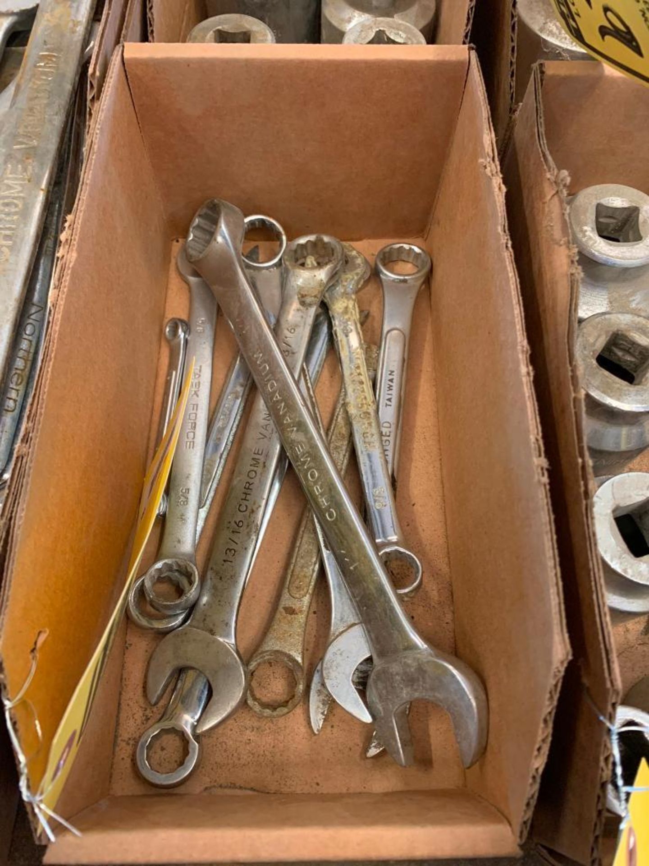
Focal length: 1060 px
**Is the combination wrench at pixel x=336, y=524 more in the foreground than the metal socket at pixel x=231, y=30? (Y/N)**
Y.

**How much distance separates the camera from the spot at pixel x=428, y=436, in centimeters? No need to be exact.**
Close to 56 cm.

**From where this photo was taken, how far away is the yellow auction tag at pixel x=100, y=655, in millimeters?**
Roughly 399 mm.

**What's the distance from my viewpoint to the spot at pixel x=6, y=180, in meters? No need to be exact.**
It's 0.56 m away.

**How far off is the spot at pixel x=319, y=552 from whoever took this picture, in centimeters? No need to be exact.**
Its depth is about 51 cm.

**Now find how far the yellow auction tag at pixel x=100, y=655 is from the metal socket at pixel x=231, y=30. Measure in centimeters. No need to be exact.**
Roughly 35 cm.

